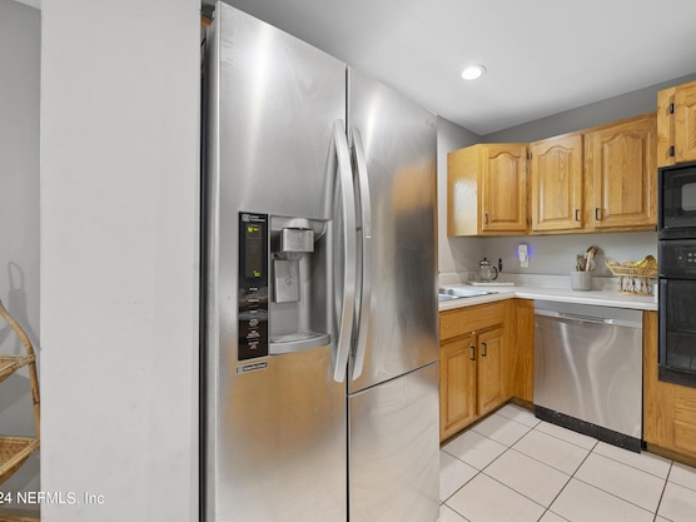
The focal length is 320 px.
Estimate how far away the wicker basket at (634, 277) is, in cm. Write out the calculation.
Edges: (606, 265), (657, 265)
Physical size ≈ 38.0 cm
Size in the image = 657 - 606 = 51 px
Depth = focal length × physical size / size in the image = 320 × 38.0 / 51 = 238.4 cm
